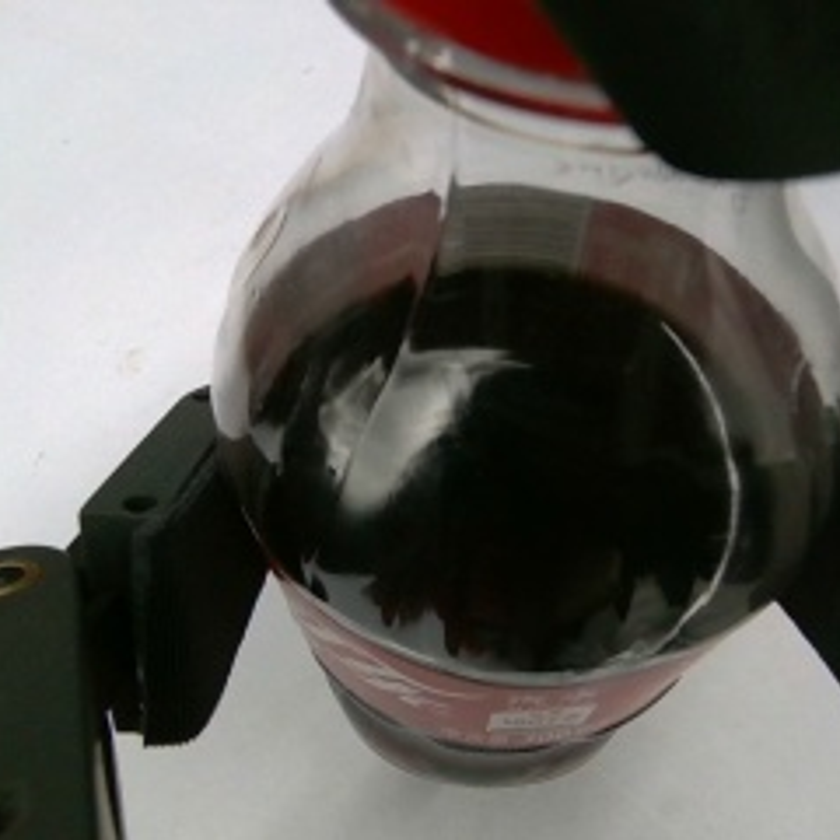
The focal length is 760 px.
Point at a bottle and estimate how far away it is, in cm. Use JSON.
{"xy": [537, 362], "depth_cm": 6.4}
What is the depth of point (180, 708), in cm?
7.9
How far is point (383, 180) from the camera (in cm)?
6.5
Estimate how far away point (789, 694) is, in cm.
20.1
